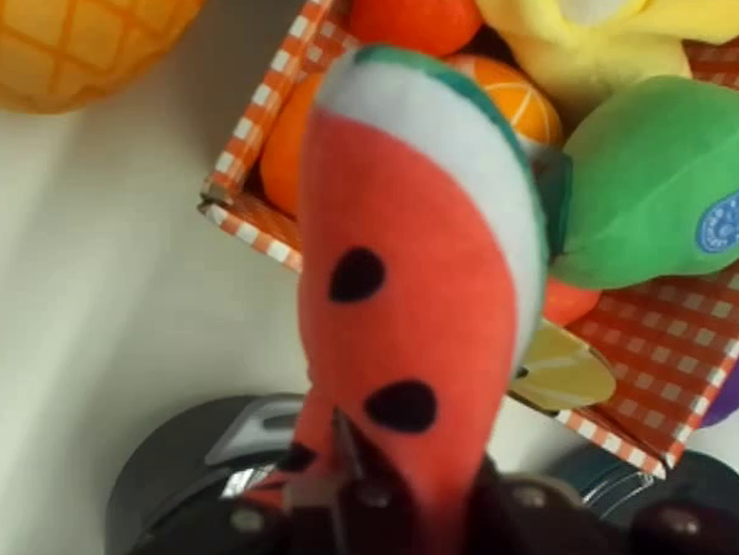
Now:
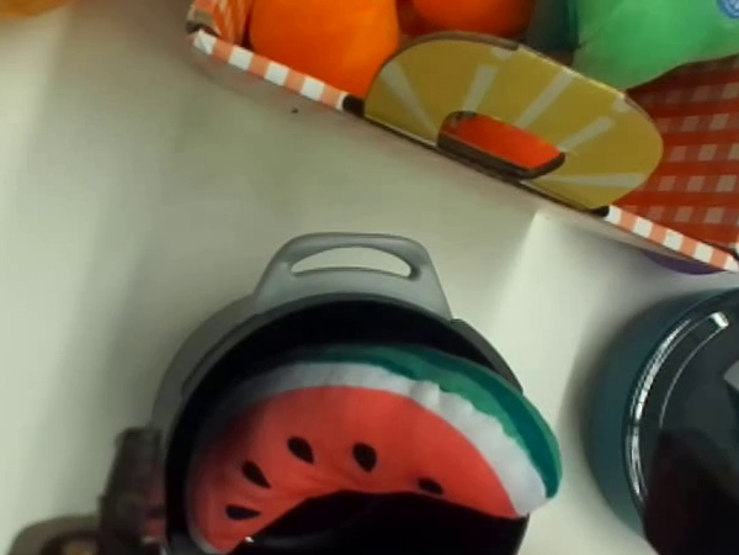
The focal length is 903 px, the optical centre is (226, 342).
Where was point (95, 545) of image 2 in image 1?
on the gripper
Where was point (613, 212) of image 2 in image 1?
[563, 414]
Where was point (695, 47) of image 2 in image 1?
[668, 269]
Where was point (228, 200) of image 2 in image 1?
[213, 299]
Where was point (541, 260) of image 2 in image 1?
hidden
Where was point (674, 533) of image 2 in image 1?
on the gripper
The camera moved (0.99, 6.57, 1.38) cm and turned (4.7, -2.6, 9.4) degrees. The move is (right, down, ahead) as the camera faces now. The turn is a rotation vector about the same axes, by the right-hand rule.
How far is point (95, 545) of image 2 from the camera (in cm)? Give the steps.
Match in image 1: it moves with the camera, so can't triangulate
Estimated depth ≈ 11.7 cm
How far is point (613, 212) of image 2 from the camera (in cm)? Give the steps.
Match in image 1: (563, 414)
Lens distortion: small
Corrected for the turn = (563, 414) rotated by (-4.7, 2.6, -9.4) degrees = (627, 430)
Disparity in y = 430 - 212 = 218 px
Pixels from centre = 430 - 342 = 88 px
Depth = (focal length * move down - pixels from centre * move ahead) / disparity = (903 * 6.57 - 88 * 1.38) / 218 = (5932.71 - 121.44) / 218 = 5811.27 / 218 = 26.7 cm
